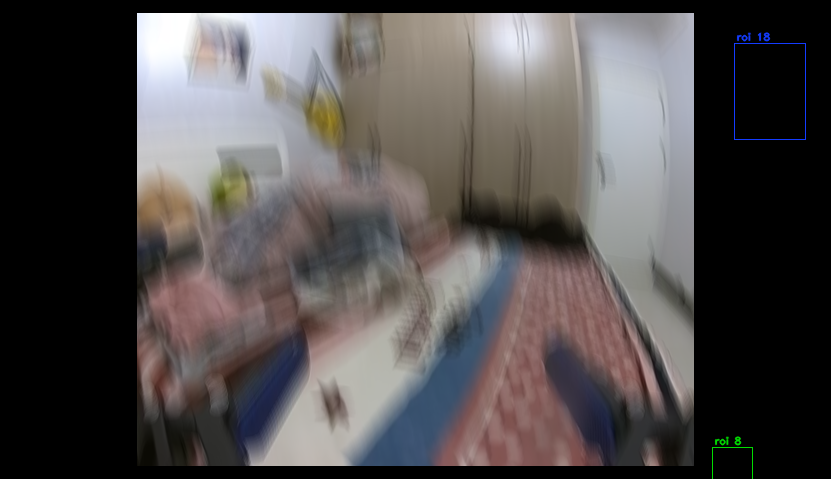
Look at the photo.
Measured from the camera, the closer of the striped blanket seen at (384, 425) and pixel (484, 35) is the striped blanket seen at (384, 425).
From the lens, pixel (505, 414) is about 29.2cm away.
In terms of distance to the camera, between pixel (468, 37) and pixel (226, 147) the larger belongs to pixel (468, 37).
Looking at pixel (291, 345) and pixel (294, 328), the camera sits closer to pixel (291, 345).
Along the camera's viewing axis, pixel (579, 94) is 167.2cm out.
